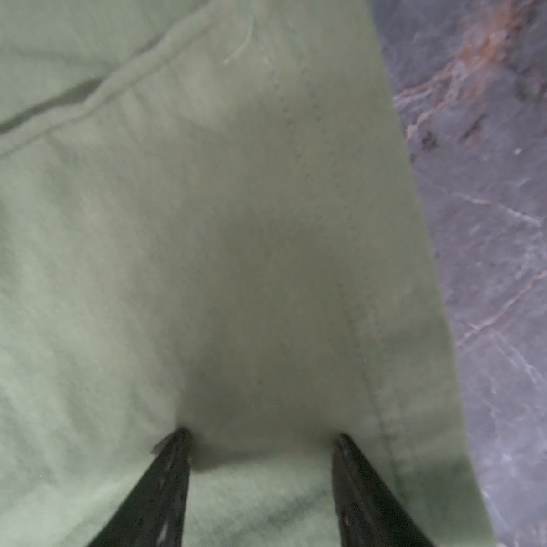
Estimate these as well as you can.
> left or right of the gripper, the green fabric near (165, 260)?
Left.
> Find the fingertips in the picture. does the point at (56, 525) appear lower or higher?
Lower.
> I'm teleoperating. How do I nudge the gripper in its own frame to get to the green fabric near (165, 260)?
Left 2.5 cm, up 5.3 cm, forward 1.5 cm.
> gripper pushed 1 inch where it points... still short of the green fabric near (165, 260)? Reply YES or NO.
NO.
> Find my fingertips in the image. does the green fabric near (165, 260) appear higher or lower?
Higher.
